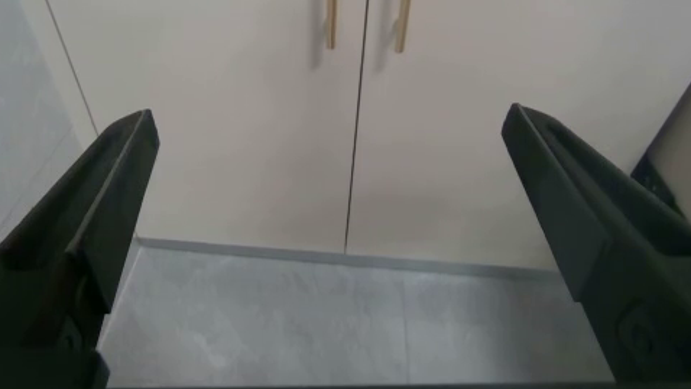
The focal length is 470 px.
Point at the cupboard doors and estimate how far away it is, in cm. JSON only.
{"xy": [372, 81], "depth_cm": 60.4}
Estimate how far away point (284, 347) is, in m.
0.845
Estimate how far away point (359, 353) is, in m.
0.836
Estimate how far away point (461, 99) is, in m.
0.609
